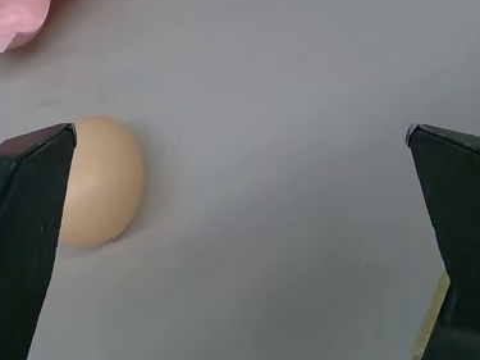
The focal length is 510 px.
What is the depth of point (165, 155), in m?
0.208
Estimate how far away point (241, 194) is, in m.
0.200
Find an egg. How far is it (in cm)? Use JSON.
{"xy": [108, 172], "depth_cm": 17.5}
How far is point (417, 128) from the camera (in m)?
0.104
